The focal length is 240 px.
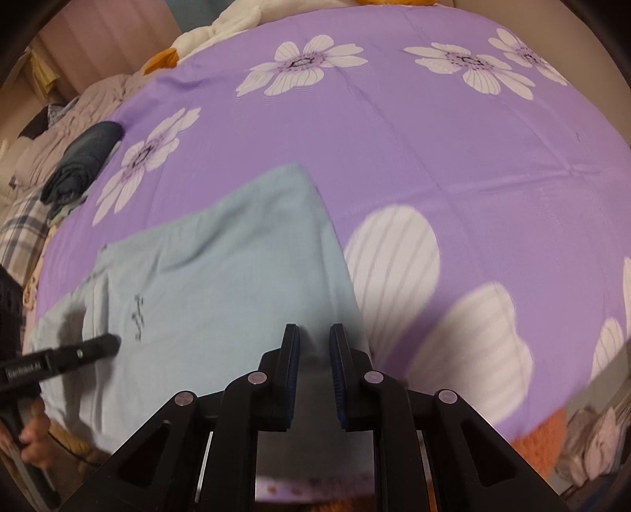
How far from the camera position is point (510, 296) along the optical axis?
0.105 m

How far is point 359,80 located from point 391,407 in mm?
335

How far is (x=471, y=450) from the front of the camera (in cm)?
4.6

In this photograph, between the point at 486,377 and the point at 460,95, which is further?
the point at 460,95

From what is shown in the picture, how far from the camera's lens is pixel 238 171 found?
202mm

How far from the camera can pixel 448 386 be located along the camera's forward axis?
98mm

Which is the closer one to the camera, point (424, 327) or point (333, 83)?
point (424, 327)

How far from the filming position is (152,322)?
0.475 feet

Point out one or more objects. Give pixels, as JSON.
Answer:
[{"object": "plaid cloth", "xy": [20, 236]}, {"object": "orange rug", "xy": [540, 441]}, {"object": "rolled dark blue garment", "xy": [83, 161]}]

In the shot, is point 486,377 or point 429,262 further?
point 429,262

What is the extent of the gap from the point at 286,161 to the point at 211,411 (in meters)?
0.186

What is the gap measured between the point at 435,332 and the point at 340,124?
193 millimetres

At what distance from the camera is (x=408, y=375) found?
0.106m

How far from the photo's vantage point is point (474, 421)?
52mm

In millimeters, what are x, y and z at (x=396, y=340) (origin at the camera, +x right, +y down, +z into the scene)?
(41, 35, 114)

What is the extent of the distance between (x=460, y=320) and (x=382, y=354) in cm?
4.5

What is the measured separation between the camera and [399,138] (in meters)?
0.173

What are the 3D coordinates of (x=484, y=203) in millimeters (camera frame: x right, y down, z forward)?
(114, -46, 131)
